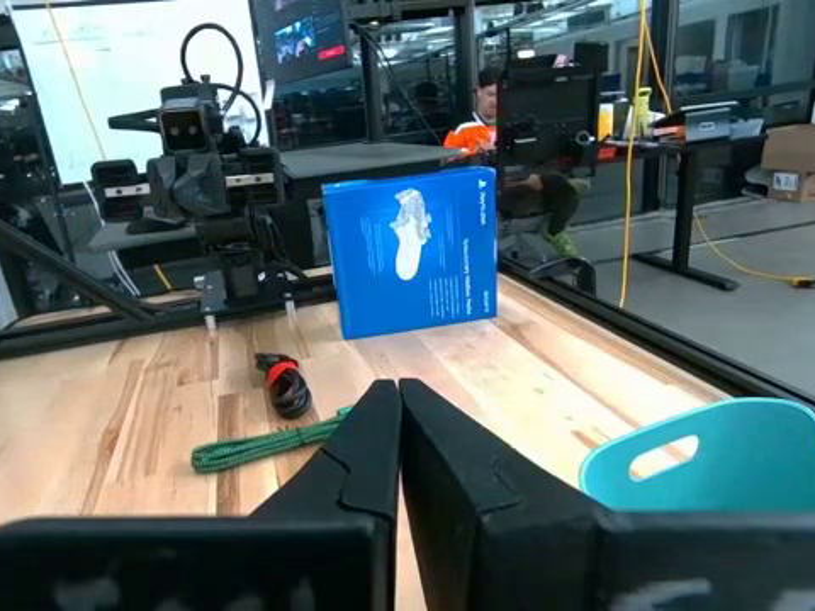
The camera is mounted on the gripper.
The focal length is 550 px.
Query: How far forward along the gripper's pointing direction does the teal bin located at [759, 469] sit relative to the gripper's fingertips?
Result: Approximately 4.2 inches
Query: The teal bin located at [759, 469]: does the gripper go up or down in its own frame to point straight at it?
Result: Down
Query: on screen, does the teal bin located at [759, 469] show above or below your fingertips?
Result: Below
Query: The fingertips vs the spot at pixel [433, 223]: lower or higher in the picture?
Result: Lower
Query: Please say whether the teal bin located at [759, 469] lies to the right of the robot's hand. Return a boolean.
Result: True
